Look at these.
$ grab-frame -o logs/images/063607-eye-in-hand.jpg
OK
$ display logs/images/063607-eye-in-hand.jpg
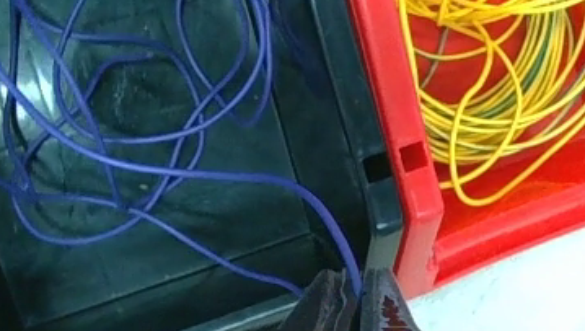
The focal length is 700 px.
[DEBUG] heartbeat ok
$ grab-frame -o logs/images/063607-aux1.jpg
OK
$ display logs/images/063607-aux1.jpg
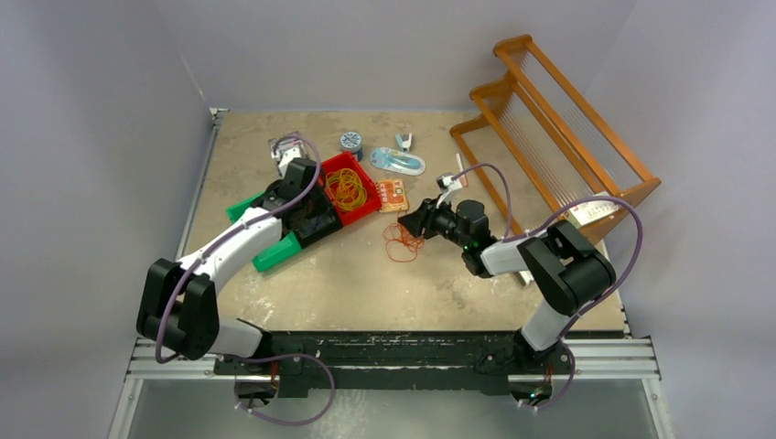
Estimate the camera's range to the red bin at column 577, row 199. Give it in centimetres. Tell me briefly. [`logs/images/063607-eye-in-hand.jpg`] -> Around 23.4 cm.
